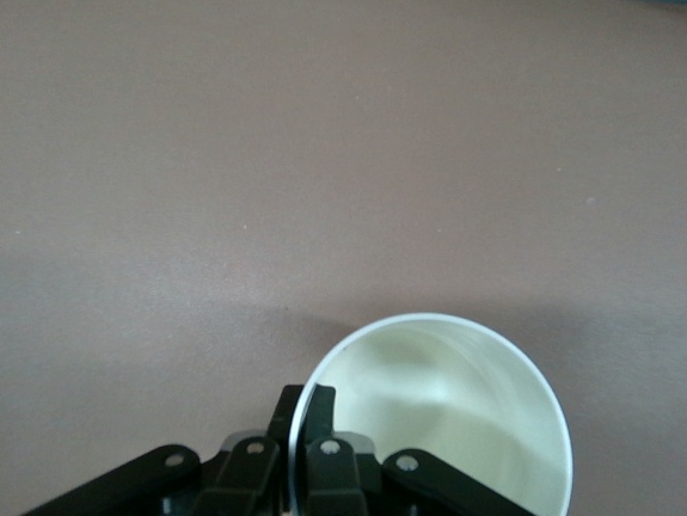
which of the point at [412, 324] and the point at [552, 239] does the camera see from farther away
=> point at [552, 239]
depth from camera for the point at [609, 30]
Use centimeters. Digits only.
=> 25.0
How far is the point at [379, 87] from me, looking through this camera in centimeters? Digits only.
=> 24.9
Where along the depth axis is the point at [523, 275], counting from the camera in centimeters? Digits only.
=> 23.4
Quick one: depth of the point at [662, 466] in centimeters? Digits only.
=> 22.1
